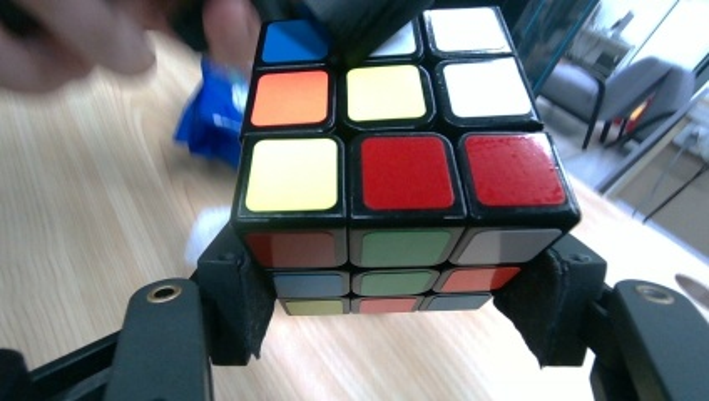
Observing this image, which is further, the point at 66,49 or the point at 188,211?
the point at 188,211

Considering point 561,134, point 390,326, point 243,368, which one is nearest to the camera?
point 243,368

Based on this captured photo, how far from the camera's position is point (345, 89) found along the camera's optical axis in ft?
0.235

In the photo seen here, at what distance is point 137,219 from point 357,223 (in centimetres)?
19.6

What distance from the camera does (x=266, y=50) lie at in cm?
7.7

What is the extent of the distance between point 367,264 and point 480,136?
0.033 metres

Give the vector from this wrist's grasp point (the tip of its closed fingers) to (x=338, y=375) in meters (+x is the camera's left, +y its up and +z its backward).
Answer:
(0.016, -0.079, -0.065)

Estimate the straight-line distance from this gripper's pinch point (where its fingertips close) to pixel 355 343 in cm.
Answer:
10.7

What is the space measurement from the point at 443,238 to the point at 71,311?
177 millimetres

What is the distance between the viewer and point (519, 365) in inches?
8.55

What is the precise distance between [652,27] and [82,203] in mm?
4763

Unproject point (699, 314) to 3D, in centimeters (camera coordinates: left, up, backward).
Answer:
(-5.6, -1.8, -5.8)

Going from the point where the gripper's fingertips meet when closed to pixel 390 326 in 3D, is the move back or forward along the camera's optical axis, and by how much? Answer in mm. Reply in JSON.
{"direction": "forward", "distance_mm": 97}

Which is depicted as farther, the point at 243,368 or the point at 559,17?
the point at 559,17

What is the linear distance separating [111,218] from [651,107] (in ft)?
12.606

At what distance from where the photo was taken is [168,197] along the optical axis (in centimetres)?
23.0

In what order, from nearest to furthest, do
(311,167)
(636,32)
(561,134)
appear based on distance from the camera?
(311,167) → (561,134) → (636,32)

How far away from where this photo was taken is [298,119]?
68 millimetres

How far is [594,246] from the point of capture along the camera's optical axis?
360 mm

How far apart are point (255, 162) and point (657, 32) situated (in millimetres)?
4775

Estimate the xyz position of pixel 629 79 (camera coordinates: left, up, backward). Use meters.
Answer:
(-2.176, 0.953, -2.840)

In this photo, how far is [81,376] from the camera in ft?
0.195

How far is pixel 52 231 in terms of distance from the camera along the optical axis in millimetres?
187

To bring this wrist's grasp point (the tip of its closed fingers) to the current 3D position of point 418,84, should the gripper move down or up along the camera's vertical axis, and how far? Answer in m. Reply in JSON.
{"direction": "up", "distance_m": 0.029}

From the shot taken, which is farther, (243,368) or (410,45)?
(243,368)

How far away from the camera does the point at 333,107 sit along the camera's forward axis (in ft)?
0.228

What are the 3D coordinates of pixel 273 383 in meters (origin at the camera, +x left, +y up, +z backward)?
(0.036, -0.083, -0.164)
